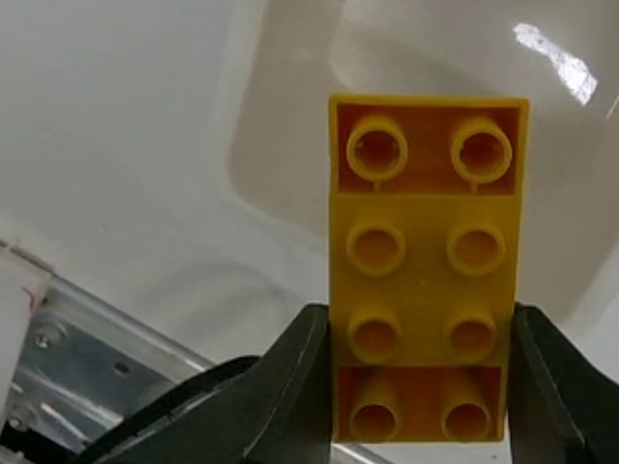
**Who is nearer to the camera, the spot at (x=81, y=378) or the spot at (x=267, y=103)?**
It's the spot at (x=267, y=103).

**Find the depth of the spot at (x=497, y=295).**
Somewhere near 0.130 m.

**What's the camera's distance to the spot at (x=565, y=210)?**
I'd say 0.194 m.

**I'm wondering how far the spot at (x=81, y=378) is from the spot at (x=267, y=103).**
It's about 0.187 m.

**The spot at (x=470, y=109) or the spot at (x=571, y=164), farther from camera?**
The farther one is the spot at (x=571, y=164).

